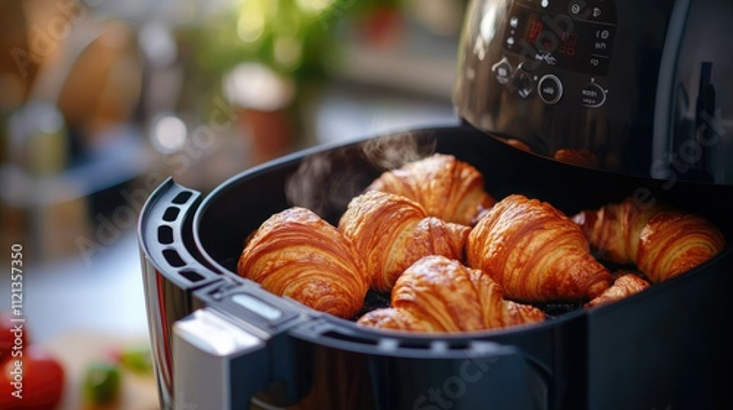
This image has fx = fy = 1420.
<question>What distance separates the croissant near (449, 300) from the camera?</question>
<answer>793 millimetres</answer>
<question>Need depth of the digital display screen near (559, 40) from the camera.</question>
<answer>861 millimetres</answer>
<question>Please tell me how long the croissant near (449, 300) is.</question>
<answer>101 millimetres</answer>
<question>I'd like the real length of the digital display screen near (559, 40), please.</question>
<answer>64 millimetres</answer>
